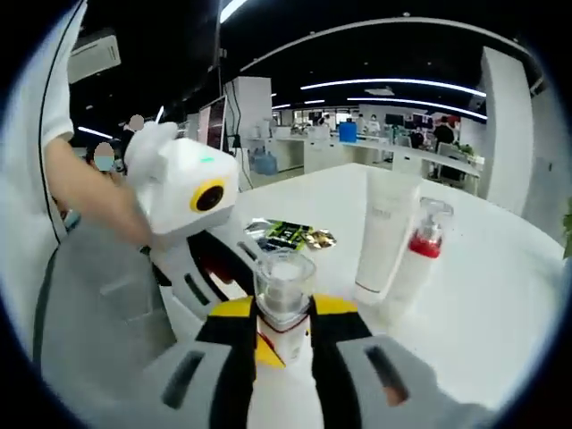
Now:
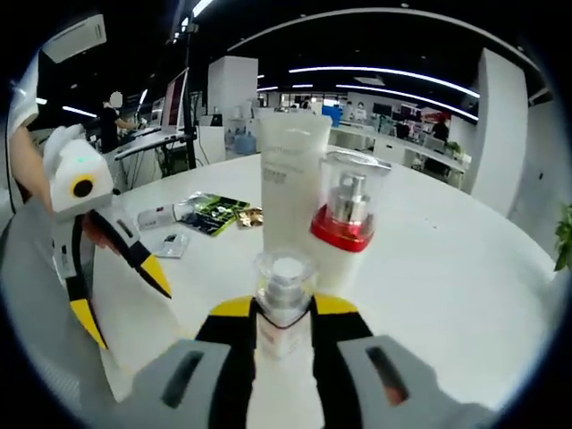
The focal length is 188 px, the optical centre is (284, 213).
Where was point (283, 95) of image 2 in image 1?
[296, 112]
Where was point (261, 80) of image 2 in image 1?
[274, 99]
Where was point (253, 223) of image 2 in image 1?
[322, 245]
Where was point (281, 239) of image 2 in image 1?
[381, 256]
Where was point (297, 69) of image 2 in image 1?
[308, 85]
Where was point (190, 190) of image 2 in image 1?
[246, 216]
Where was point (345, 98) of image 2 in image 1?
[357, 111]
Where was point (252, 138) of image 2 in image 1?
[272, 158]
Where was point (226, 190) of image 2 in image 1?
[279, 215]
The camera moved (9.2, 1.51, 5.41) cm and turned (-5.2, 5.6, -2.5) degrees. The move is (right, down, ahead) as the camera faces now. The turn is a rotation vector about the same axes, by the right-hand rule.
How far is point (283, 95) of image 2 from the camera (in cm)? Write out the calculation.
Same point in image 1: (296, 112)
Lens distortion: too large to triangulate
Depth by eye ≈ 515.6 cm
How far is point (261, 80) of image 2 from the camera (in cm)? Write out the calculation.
Same point in image 1: (274, 99)
Lens distortion: too large to triangulate
Depth by eye ≈ 468.5 cm
